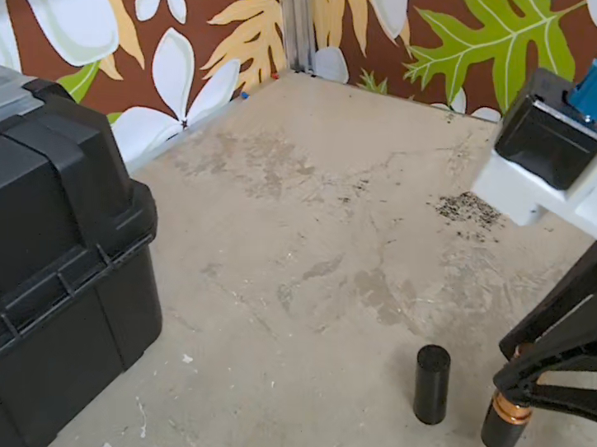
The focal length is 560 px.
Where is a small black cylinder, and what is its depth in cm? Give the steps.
Location: (434, 360)
Endpoints: (429, 424), (434, 345)
Span in the image = sqrt((434 - 429)^2 + (424 - 345)^2) = 79 px
Actual span: about 5.0 cm
Distance = focal length * actual span / span in the image = 560 * 5.0 / 79 = 35.4 cm
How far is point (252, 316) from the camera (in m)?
0.42
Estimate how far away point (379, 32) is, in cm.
77.3
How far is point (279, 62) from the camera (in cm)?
84.1
